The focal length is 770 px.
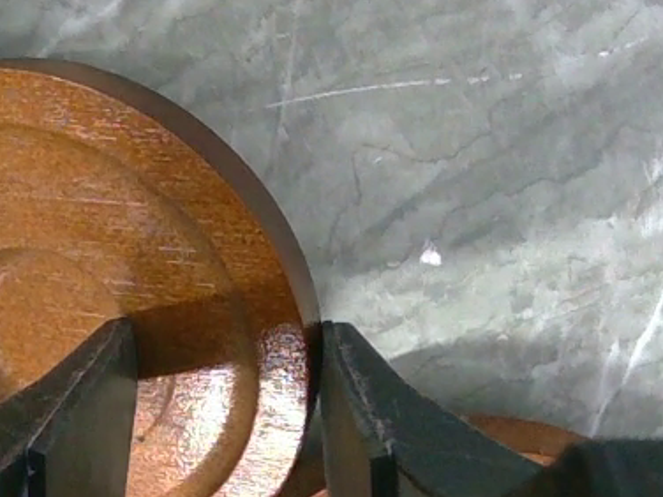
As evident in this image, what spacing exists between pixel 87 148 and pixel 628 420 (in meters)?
0.139

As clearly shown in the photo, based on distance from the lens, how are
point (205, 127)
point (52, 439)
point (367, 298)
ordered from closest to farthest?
point (52, 439) → point (205, 127) → point (367, 298)

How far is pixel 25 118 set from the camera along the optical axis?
0.449ft

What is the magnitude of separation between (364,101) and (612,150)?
5.0 centimetres

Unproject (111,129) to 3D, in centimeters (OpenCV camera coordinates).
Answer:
(-4.1, -2.2, 13.8)

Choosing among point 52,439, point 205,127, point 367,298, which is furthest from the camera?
point 367,298

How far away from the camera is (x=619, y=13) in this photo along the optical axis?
0.144 m

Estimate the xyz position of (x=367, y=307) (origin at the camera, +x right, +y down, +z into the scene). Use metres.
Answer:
(0.007, 0.013, 0.171)

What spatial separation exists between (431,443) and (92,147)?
0.087 m

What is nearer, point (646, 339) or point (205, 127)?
point (205, 127)

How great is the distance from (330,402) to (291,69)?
6.3 centimetres

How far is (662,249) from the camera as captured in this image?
16.7 centimetres

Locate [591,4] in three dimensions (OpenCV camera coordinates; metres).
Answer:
(0.047, -0.044, 0.143)

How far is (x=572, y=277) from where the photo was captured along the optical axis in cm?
16.9

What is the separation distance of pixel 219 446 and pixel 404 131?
0.077m

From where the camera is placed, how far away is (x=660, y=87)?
15.1 centimetres

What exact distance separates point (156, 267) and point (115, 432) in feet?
0.131

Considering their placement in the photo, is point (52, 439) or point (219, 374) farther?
point (219, 374)

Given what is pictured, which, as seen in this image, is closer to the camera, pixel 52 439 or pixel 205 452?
pixel 52 439

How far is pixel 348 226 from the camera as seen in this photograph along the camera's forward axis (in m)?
0.162

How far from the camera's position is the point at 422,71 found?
14.7 centimetres

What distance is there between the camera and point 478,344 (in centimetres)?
17.7

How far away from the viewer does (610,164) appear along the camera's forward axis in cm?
15.8
